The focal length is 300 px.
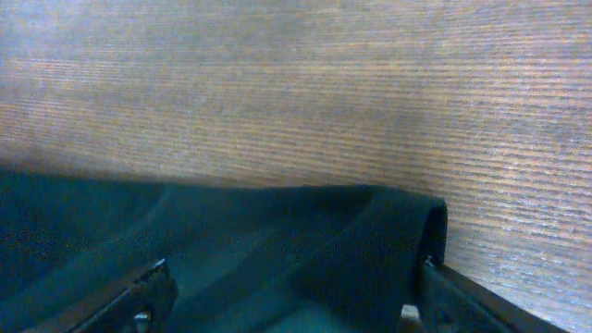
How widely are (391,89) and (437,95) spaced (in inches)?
0.73

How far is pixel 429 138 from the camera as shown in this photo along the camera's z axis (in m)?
0.124

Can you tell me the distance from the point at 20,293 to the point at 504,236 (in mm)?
246

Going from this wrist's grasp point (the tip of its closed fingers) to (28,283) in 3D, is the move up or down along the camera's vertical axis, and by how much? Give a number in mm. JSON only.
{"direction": "down", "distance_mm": 33}

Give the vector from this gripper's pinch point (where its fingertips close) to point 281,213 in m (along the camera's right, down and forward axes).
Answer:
(-0.005, -0.014, 0.037)

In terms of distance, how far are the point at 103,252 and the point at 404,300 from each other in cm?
15.1

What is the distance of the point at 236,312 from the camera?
0.129 metres

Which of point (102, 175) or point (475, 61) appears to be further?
point (102, 175)

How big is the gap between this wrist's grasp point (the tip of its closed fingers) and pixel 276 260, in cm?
3.4

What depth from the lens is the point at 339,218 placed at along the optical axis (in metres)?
0.122

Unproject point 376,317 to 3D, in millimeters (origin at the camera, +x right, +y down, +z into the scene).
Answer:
(29, 54, 106)

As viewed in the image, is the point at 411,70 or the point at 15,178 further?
the point at 15,178

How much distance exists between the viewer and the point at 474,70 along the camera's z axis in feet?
0.400

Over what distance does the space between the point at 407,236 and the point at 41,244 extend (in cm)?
20.1

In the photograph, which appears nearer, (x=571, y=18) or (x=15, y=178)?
(x=571, y=18)

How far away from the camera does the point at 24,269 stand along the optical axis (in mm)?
173

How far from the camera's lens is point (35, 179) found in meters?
0.187

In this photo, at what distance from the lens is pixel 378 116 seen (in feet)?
0.431

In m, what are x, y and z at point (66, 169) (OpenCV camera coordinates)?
(-0.143, 0.003, 0.187)

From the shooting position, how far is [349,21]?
14.1 centimetres

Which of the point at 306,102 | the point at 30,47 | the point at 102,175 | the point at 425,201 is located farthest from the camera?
the point at 30,47

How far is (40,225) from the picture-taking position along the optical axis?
6.94 inches

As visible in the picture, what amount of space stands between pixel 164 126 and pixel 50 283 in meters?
0.109

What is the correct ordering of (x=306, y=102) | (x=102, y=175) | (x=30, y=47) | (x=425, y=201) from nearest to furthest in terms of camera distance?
(x=425, y=201)
(x=306, y=102)
(x=102, y=175)
(x=30, y=47)

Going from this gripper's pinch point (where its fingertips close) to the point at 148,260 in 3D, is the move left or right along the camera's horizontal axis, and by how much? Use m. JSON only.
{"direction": "left", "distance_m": 0.073}

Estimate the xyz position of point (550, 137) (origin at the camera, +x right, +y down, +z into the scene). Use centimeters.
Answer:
(9.6, -1.0, 11.1)
